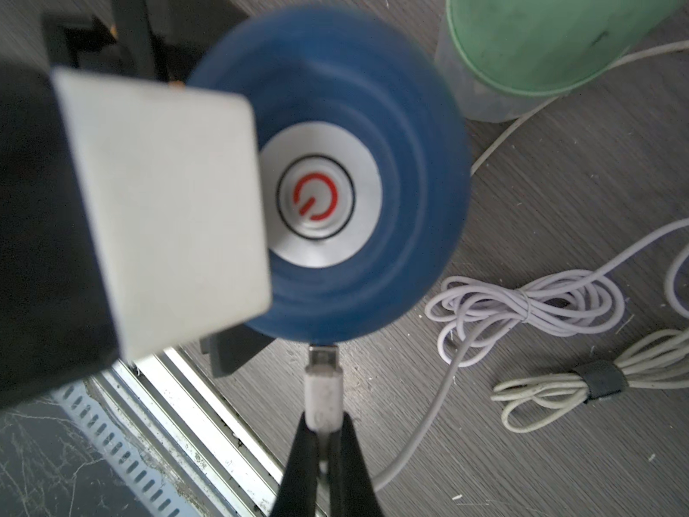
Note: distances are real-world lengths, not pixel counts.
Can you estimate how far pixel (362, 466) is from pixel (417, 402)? ~0.178m.
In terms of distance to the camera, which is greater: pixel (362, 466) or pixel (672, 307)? Pixel (672, 307).
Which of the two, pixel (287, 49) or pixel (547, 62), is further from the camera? Pixel (547, 62).
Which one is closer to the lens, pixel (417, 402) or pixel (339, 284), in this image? Pixel (339, 284).
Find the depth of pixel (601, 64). ~0.124m.
